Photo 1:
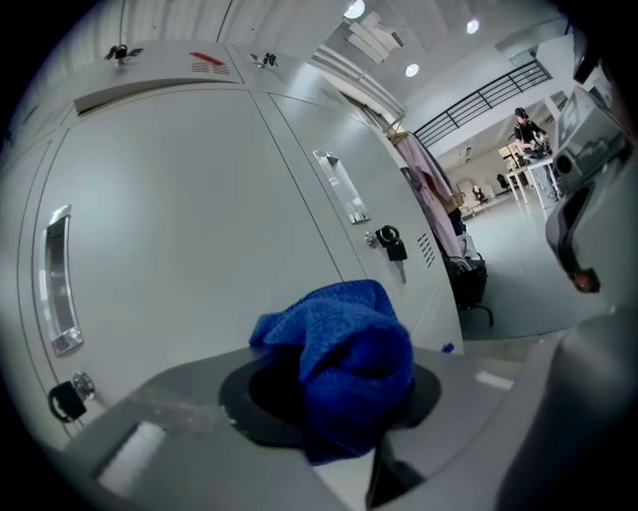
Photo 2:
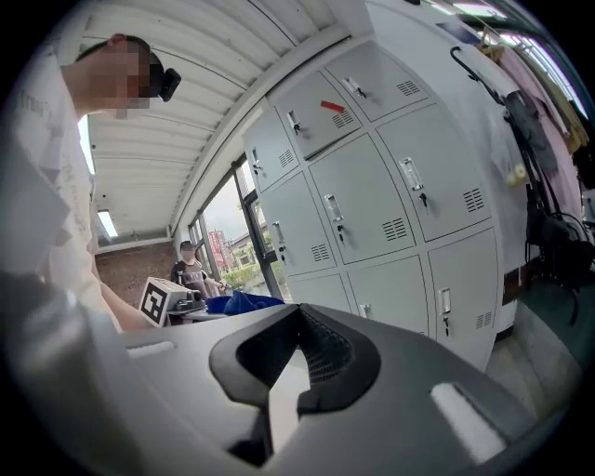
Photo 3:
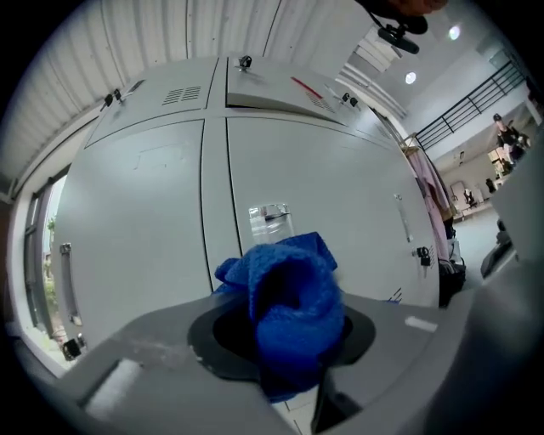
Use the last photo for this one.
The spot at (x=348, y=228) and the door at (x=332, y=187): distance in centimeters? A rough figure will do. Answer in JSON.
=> {"value_cm": 6}
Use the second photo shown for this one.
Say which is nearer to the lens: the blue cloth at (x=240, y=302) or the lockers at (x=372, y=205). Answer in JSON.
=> {"value": "blue cloth"}
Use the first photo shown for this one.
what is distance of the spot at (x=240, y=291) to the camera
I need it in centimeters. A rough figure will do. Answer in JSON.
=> {"value_cm": 9}
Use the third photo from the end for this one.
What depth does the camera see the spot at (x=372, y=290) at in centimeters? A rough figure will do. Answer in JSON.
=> {"value_cm": 11}
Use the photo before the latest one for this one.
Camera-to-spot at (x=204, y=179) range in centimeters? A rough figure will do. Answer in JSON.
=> {"value_cm": 214}
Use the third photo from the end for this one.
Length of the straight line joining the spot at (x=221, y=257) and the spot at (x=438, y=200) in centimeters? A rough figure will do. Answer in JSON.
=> {"value_cm": 124}
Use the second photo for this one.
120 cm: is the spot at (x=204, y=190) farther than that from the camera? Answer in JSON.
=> {"value": true}
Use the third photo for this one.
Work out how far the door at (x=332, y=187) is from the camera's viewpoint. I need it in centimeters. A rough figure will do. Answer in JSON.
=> {"value_cm": 16}
